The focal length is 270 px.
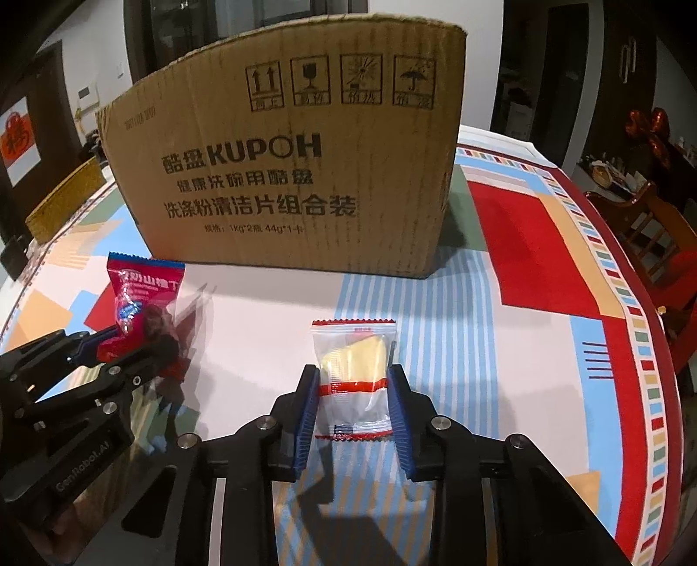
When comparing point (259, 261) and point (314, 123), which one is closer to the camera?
point (314, 123)

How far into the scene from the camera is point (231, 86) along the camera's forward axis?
85mm

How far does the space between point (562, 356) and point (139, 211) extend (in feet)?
1.052

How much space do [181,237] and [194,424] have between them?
13.4cm

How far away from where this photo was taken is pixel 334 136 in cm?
10.5

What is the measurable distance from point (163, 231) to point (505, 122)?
140.98 inches

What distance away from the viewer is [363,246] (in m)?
0.157

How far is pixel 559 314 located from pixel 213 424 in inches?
9.25

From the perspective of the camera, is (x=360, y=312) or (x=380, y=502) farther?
(x=360, y=312)

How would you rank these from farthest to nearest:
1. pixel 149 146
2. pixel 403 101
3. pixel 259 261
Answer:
pixel 259 261
pixel 149 146
pixel 403 101

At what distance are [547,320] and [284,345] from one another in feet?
0.576

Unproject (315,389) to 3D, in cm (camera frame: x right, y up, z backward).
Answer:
(-1.6, -3.8, -10.8)

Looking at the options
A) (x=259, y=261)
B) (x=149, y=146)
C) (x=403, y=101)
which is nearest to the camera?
(x=403, y=101)

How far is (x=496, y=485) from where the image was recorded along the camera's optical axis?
0.202ft

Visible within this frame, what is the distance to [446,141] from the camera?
0.325 ft

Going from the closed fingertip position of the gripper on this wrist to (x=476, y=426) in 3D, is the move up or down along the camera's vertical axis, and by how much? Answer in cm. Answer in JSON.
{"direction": "down", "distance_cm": 2.8}

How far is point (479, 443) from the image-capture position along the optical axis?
0.071 metres

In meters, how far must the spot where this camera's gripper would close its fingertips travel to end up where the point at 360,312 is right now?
0.044

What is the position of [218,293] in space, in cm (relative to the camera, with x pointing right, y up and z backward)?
(-9.6, 0.5, -17.6)

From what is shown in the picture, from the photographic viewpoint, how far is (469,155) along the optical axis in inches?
13.22

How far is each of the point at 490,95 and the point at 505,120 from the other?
7.338 feet

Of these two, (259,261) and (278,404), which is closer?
(278,404)

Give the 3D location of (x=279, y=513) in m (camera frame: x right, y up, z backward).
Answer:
(-0.034, -0.099, -0.093)

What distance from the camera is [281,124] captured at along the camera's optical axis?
0.333 feet

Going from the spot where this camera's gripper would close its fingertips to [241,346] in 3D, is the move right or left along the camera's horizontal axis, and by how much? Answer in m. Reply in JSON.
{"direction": "left", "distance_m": 0.067}

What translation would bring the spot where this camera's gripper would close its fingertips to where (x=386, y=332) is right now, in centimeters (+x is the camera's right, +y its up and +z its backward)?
(1.6, 2.0, -0.8)

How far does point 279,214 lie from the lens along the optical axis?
145 mm
